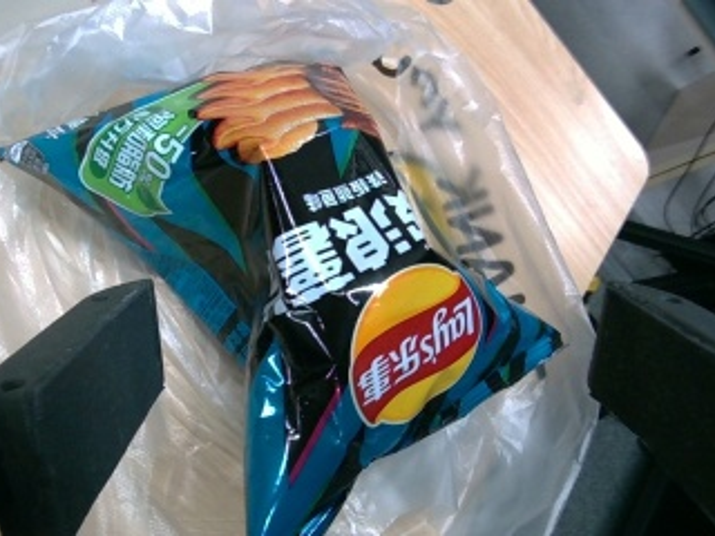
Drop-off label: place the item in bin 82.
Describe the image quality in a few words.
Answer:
Slightly soft and grainy, with glare
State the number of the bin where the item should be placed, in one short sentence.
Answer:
The item should go in bin 82.
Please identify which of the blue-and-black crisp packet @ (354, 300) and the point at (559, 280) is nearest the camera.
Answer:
the blue-and-black crisp packet @ (354, 300)
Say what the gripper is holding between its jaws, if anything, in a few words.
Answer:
Nothing, the jaws are open
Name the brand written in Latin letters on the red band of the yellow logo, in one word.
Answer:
Lay's
